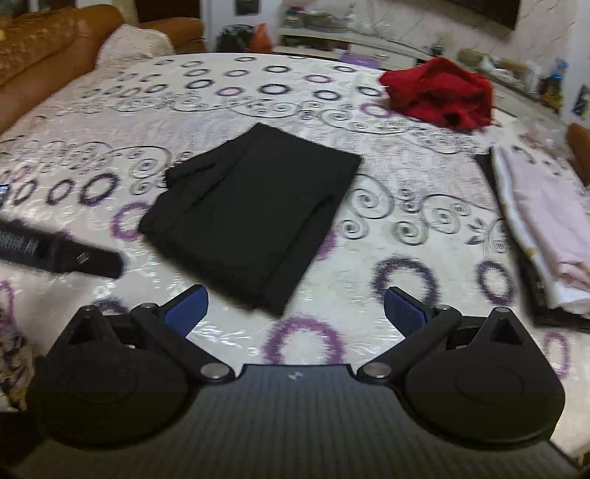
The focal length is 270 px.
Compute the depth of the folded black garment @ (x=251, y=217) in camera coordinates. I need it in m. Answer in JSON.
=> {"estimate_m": 0.234}
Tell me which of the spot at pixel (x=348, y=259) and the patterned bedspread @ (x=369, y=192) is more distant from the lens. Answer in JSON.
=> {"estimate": "patterned bedspread @ (x=369, y=192)"}
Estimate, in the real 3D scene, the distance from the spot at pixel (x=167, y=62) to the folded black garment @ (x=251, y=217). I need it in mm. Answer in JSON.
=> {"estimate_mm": 791}
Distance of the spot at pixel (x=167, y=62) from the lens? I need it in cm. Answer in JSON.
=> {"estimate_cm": 69.4}
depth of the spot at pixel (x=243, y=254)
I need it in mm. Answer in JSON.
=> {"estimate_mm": 210}
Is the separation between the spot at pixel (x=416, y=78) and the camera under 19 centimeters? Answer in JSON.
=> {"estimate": false}
